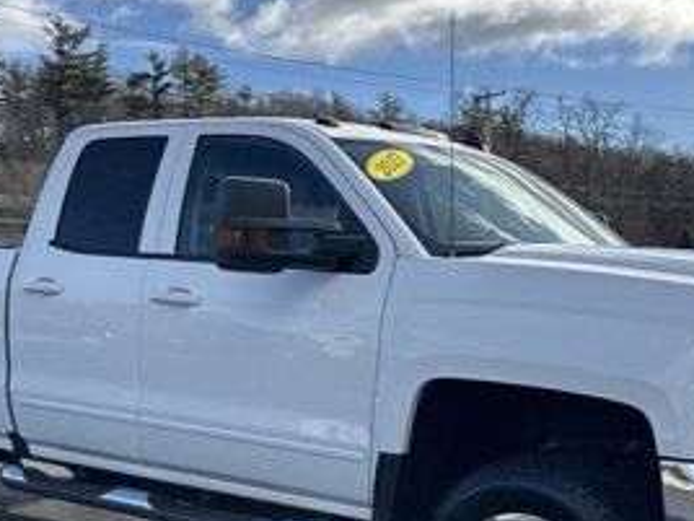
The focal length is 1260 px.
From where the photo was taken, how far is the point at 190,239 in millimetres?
5514

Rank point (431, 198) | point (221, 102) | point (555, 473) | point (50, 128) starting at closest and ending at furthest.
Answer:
1. point (555, 473)
2. point (431, 198)
3. point (221, 102)
4. point (50, 128)

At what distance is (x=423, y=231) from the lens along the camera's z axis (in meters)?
4.86

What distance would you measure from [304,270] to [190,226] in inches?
32.5

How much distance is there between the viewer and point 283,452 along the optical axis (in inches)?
195

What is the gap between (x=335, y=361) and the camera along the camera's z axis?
4783 mm

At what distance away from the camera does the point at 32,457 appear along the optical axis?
20.3 feet

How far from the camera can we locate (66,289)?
230 inches

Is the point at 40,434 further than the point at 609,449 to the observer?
Yes

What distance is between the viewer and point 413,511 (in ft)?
15.4

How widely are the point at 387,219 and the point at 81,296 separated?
1.68 m

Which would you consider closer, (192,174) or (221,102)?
(192,174)

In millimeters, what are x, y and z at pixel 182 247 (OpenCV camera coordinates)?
(-711, -51, 5516)

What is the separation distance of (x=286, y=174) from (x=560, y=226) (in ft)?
4.02

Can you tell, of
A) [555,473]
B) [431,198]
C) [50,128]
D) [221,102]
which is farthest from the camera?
[50,128]

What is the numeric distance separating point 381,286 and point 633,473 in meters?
1.15

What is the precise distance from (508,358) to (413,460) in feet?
2.07

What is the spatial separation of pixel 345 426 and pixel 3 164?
5871cm

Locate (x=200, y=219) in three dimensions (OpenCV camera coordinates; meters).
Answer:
(-0.63, -0.17, 5.54)

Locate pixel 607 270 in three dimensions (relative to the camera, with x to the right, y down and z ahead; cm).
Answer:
(88, 4, 424)

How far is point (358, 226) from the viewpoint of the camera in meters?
4.92

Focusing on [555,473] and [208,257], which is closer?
[555,473]

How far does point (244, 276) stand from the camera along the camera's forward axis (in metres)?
5.14
